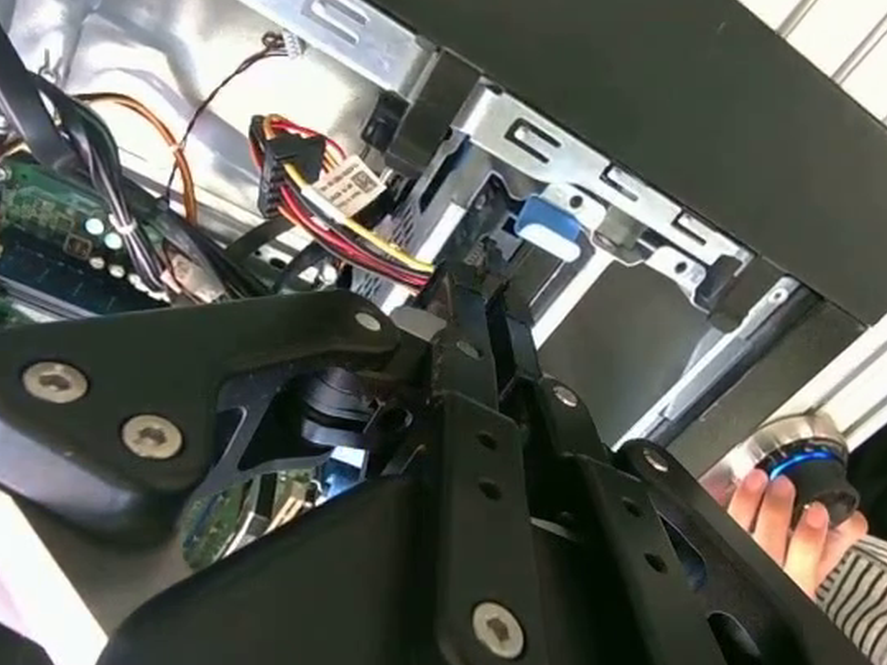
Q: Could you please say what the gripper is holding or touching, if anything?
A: Apparently the bundle of coloured cables
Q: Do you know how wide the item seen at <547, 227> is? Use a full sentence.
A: A grasp on the item seen at <547, 227> requires a jaw opening of about 1.1 centimetres.
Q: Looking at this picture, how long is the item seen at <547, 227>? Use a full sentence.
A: The longest side of the item seen at <547, 227> is approximately 1.7 centimetres.
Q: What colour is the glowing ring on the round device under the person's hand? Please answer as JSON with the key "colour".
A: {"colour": "blue"}
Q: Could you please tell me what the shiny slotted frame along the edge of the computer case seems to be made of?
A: It seems to be made of metal.
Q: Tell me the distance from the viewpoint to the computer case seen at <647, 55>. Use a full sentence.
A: The depth at the computer case seen at <647, 55> is 12.6 centimetres.
